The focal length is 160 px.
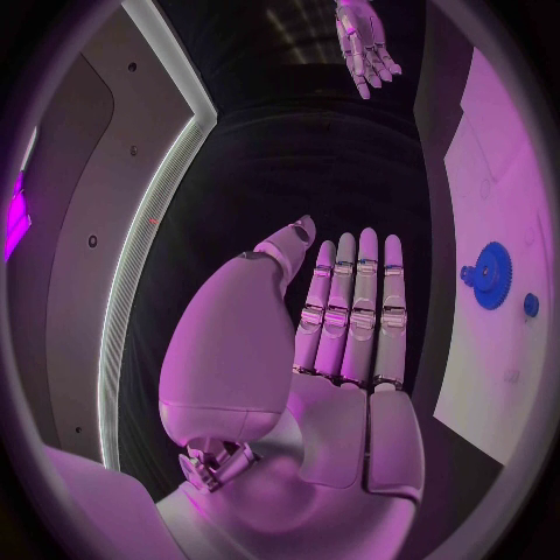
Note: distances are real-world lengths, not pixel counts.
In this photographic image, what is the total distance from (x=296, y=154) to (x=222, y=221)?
47.7cm

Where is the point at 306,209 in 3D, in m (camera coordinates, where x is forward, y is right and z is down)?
(0.626, 0.096, -0.236)

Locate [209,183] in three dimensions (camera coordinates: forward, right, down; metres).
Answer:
(0.919, -0.486, -0.517)

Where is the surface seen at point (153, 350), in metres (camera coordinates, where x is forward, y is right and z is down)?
(0.750, -0.790, 0.340)

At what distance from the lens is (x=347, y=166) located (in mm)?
614

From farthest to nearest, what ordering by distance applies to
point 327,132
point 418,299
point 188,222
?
point 188,222 > point 327,132 > point 418,299

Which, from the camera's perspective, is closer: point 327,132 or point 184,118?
point 327,132

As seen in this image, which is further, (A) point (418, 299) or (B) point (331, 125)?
(B) point (331, 125)

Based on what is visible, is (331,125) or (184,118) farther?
(184,118)

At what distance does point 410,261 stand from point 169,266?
4.030 feet

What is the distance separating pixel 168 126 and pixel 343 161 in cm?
148.8

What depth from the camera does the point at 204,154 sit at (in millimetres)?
1073

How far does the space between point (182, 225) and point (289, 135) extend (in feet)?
2.658

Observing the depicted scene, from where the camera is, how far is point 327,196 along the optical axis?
0.608m

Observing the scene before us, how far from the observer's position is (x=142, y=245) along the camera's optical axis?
967 mm

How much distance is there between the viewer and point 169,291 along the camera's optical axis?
2.650 ft

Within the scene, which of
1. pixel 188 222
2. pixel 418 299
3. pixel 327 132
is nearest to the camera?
pixel 418 299

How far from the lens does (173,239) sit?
913mm

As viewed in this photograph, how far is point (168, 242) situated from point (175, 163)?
631 millimetres

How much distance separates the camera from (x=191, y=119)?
3.490 feet

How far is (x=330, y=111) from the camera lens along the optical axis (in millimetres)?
748

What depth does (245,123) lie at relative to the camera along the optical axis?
987mm

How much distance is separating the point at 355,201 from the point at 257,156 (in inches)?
23.60
